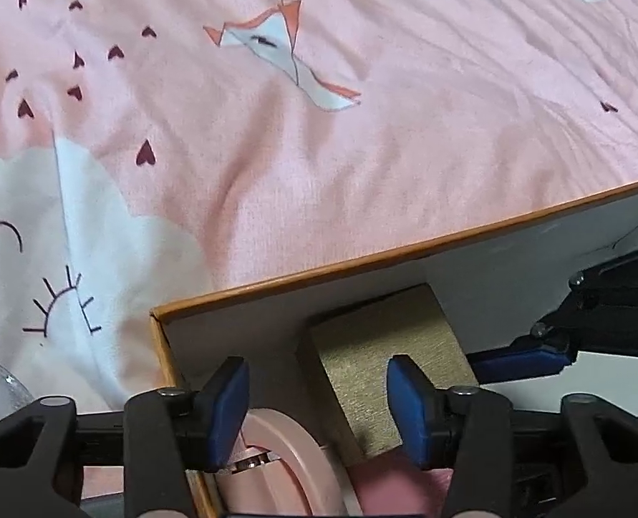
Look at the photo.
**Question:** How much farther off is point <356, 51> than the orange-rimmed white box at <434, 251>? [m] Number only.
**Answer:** 0.193

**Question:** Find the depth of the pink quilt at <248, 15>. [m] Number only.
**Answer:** 0.361

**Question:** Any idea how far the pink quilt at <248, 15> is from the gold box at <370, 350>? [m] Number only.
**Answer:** 0.271

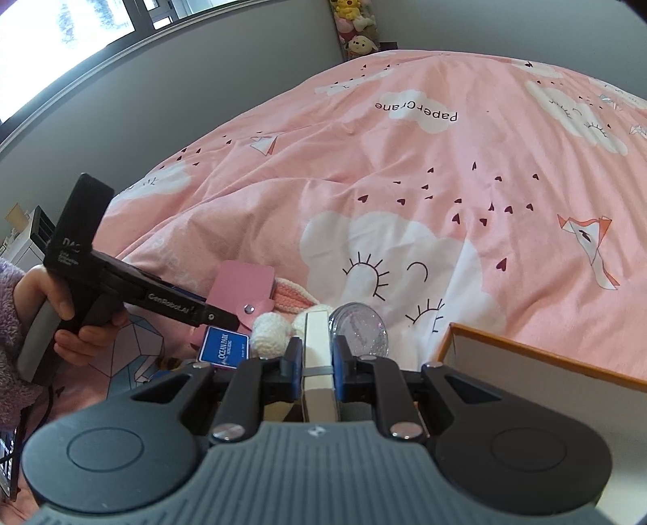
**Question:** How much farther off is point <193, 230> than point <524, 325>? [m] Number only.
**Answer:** 0.102

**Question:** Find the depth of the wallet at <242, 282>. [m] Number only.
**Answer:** 0.303

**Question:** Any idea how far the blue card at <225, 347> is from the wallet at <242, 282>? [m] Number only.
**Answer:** 0.094

